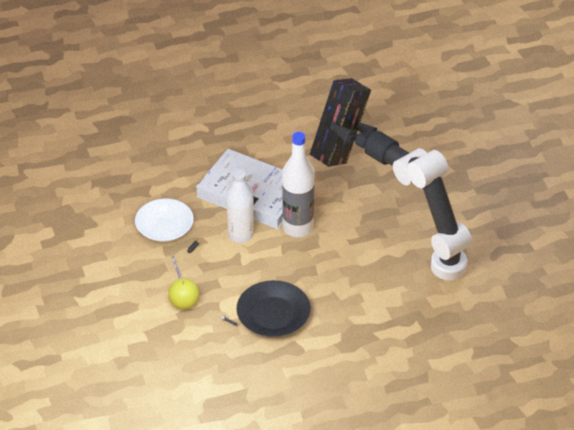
Not the pixel distance, the real one: how far is the box at (343, 115) from pixel (484, 3)?
Answer: 2.8ft.
Not the pixel distance, the real one: how far is the bottle at (298, 190) from the plate at (273, 308)?
Answer: 0.9ft.
Not the pixel distance, the real one: how far is pixel (408, 406) from pixel (410, 102)?
Answer: 3.3ft.
Not the pixel distance, the real one: how far is pixel (292, 297) from pixel (336, 158)?
Answer: 1.3ft.
Not the pixel distance, the real one: how far is pixel (267, 202) from pixel (435, 193)?
Answer: 1.5ft.
Tell me how far into the scene the box at (343, 115) sits, measured from the camera.
Answer: 12.8ft.
Would you say pixel (292, 297) sits under 30ft away from the camera? (yes/no)
Answer: Yes.
